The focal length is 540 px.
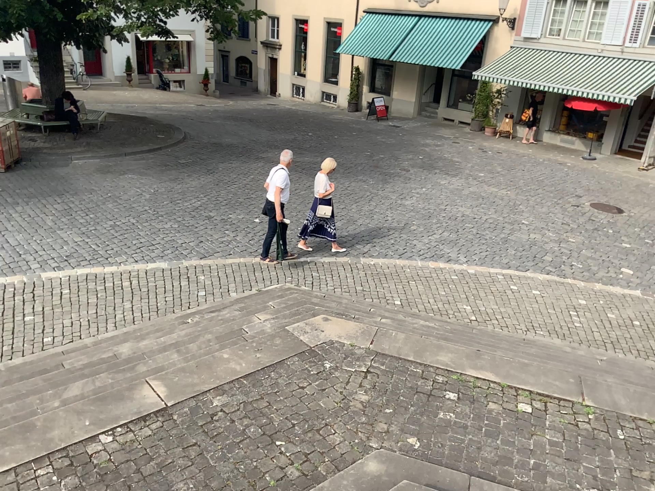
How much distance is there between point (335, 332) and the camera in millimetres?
4469

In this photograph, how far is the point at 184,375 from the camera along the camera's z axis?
3.86 meters

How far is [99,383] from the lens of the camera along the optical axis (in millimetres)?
3877

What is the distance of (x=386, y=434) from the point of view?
11.0 feet

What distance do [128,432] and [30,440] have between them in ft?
1.74

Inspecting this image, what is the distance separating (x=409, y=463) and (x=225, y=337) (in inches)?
80.1

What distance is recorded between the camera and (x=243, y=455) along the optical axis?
3.12m

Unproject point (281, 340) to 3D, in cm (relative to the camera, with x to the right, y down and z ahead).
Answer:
(-33, 76, 437)

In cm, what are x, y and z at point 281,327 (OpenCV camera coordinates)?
(-34, 69, 458)

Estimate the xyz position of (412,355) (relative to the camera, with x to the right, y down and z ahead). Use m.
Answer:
(0.70, 0.85, 4.22)

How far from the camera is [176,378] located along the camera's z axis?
3822 millimetres

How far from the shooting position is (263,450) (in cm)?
317

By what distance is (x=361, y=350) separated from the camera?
424 cm

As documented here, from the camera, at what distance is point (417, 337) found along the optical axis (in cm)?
448
